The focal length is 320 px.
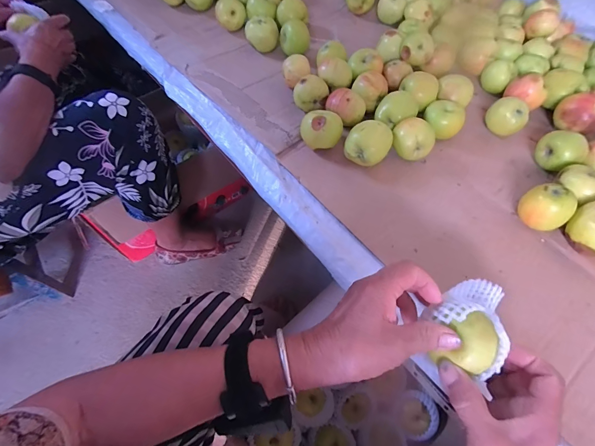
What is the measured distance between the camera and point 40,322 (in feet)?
2.657

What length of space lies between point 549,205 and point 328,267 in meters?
0.302

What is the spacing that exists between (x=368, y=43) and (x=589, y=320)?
2.095 feet

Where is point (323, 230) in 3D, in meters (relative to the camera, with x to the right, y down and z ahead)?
(0.036, 0.010, 0.443)

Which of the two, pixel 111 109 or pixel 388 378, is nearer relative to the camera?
pixel 111 109

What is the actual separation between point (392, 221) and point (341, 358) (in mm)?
254

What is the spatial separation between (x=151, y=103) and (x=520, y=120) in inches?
34.20

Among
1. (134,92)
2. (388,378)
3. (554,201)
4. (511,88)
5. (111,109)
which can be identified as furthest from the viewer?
(134,92)

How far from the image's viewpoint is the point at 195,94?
586mm

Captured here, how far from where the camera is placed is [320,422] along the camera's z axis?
0.555 m

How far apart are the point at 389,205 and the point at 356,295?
0.230 metres

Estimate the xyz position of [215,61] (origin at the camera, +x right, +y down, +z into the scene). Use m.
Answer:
(-0.164, -0.322, 0.637)

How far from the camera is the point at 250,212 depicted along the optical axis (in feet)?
3.149

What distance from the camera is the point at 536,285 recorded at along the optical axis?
417mm

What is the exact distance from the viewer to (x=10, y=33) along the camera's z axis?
571mm

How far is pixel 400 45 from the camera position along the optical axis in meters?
0.598

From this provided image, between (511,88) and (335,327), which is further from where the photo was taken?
(511,88)

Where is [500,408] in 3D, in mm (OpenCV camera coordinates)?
(185, 170, 292)

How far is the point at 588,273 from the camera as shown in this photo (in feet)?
1.400

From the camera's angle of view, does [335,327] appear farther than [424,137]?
No

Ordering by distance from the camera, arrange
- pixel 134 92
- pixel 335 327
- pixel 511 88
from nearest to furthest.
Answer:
pixel 335 327 < pixel 511 88 < pixel 134 92

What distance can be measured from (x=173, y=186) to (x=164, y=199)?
0.031m

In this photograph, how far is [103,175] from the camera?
55.5 cm
